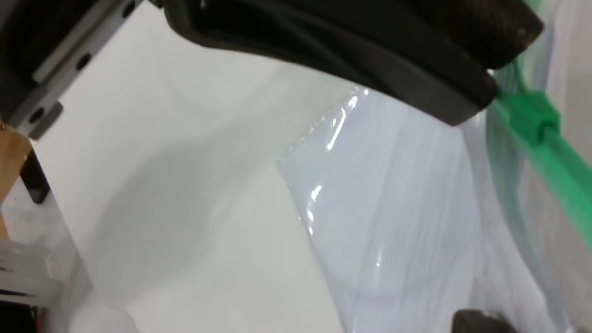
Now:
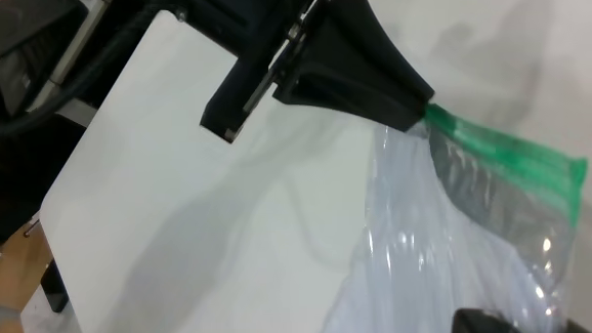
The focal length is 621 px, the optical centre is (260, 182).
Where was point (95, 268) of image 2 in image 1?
[75, 154]
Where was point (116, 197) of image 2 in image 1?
[94, 80]
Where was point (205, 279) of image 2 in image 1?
[190, 163]
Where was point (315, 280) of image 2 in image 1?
[307, 161]
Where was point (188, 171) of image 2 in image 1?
[171, 51]
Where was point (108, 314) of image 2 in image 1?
[89, 199]
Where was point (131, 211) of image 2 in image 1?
[111, 94]
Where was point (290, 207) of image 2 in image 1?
[281, 87]
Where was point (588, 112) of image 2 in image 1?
out of view
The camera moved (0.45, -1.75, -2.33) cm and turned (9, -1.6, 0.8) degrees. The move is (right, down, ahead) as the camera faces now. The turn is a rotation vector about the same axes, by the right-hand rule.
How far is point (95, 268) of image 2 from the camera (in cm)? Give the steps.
Match in image 1: (75, 154)
Lens distortion: small
Without the rotation = (75, 154) rotated by (-9, 1.6, -0.8) degrees = (93, 254)
Shift in y = 254 − 268 = -14 px
Pixels from centre = 254 − 182 = 72 px
Depth = (focal length × move down − pixels from centre × move ahead) ÷ shift = (621 × (-1.75) − 72 × (-2.33)) ÷ (-14) = (-1086.75 − (-167.76)) ÷ (-14) = -918.99 ÷ (-14) = 65.6 cm
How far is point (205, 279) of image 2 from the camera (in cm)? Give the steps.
Match in image 1: (190, 163)
Lens distortion: small
Without the rotation = (190, 163) rotated by (-9, 1.6, -0.8) degrees = (208, 262)
Shift in y = 262 − 279 = -17 px
Pixels from centre = 262 − 182 = 80 px
Depth = (focal length × move down − pixels from centre × move ahead) ÷ shift = (621 × (-1.75) − 80 × (-2.33)) ÷ (-17) = (-1086.75 − (-186.4)) ÷ (-17) = -900.35 ÷ (-17) = 53.0 cm
